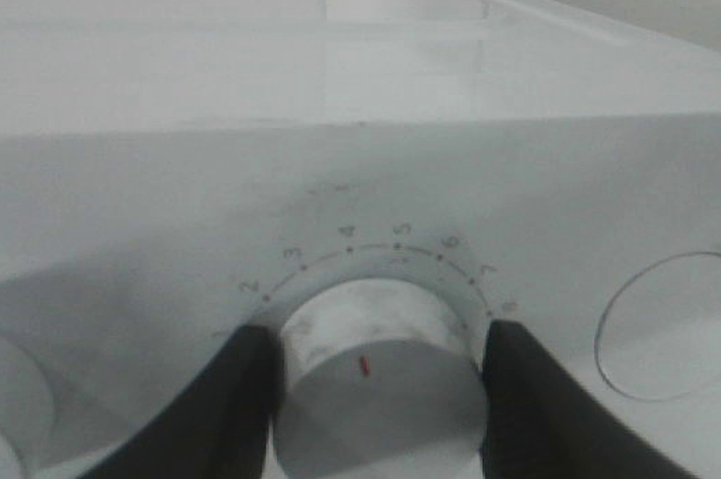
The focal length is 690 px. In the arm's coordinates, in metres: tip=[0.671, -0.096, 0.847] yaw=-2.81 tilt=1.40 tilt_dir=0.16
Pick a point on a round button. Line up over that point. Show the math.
Round button: at (678, 324)
Going straight down, the gripper lands at: (371, 379)
Error right in the picture ≈ -0.006 m (measured parallel to the ground, though from here the point appears right of the landing spot)
Error up in the picture ≈ 0.004 m
Picture right, in the arm's axes = (cos(yaw), sin(yaw)) = (cos(-2.81), sin(-2.81)) = (-0.946, -0.326)
Picture up, in the arm's axes = (-sin(yaw), cos(yaw)) = (0.326, -0.946)
Move = error right · picture right + error up · picture up = -0.006 · (-0.946, -0.326) + 0.004 · (0.326, -0.946) = (0.007, -0.002) m
Target = tip + move = (0.671, -0.096) + (0.007, -0.002) = (0.678, -0.098) m
Distance to move = √(0.007² + (-0.002)²) = 0.007 m
Already lined up (within 0.02 m)? 0.007 < 0.02, so yes
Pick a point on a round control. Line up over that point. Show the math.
Round control: at (381, 419)
Going straight down, the gripper lands at: (371, 379)
Error right in the picture ≈ 0.013 m
Error up in the picture ≈ 0.000 m
Picture right, in the arm's axes = (cos(yaw), sin(yaw)) = (cos(-2.81), sin(-2.81)) = (-0.946, -0.326)
Picture up, in the arm's axes = (-sin(yaw), cos(yaw)) = (0.326, -0.946)
Move = error right · picture right + error up · picture up = 0.013 · (-0.946, -0.326) + 0.000 · (0.326, -0.946) = (-0.012, -0.004) m
Target = tip + move = (0.671, -0.096) + (-0.012, -0.004) = (0.659, -0.100) m
Distance to move = √((-0.012)² + (-0.004)²) = 0.013 m
Already lined up (within 0.02 m)? 0.013 < 0.02, so yes
